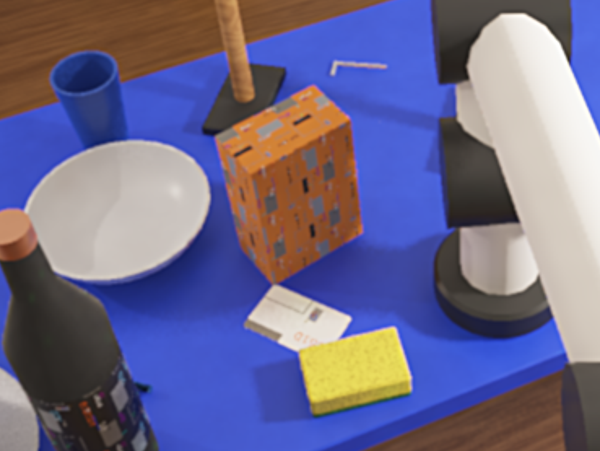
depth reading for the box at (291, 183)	98.8 centimeters
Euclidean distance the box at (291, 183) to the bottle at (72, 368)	27.8 centimeters
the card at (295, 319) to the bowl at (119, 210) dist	23.4 centimeters
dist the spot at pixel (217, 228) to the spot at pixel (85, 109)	17.6 centimeters
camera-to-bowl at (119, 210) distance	114.7 centimeters
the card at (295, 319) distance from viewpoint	103.6 centimeters
